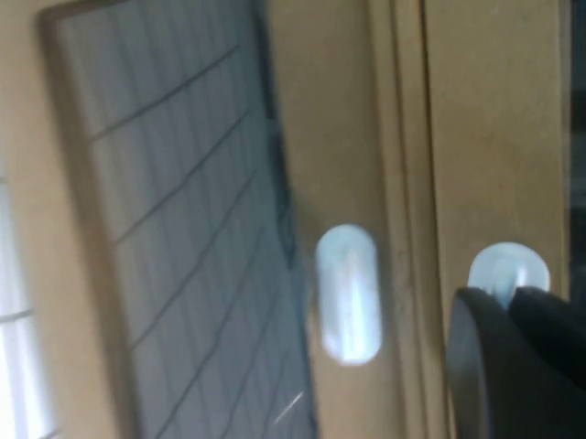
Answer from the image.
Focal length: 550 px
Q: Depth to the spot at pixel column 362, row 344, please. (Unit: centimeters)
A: 16.1 centimeters
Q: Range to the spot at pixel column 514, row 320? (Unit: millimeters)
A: 105 millimeters
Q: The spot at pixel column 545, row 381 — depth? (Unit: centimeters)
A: 7.9 centimeters
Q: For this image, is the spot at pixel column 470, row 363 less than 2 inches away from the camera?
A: no
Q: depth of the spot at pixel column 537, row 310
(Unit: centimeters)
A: 10.4 centimeters
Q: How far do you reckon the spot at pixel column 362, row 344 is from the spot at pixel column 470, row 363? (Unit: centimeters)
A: 6.2 centimeters
